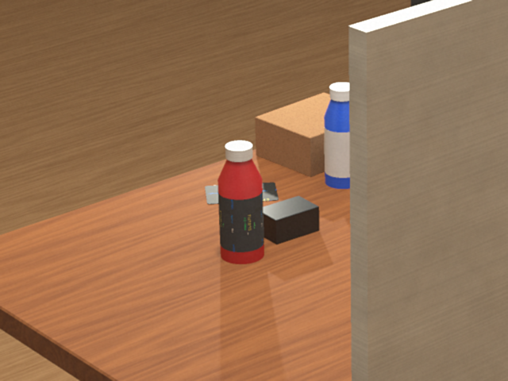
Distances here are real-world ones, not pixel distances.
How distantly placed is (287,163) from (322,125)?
0.064 m

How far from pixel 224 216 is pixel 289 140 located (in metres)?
0.271

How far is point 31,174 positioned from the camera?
4489 millimetres

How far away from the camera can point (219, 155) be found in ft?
14.974

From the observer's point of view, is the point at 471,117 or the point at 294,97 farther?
the point at 294,97

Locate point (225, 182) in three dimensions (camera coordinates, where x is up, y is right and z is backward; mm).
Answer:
(9, -32, -2092)

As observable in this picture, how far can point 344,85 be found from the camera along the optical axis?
2282 mm

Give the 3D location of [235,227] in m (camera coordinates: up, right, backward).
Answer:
(-0.041, -0.021, -2.106)

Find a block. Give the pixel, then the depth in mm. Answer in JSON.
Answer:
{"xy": [290, 220], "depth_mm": 2167}

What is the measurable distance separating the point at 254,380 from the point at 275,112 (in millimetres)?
594

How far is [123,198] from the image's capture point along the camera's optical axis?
229.8 cm

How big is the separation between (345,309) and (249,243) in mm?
156

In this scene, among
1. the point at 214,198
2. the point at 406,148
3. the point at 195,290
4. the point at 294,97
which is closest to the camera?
the point at 406,148

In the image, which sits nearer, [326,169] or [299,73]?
[326,169]

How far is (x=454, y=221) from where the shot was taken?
1.551m

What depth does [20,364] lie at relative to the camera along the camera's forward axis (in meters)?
3.637

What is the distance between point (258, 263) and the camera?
6.966ft

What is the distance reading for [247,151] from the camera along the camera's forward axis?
6.831ft
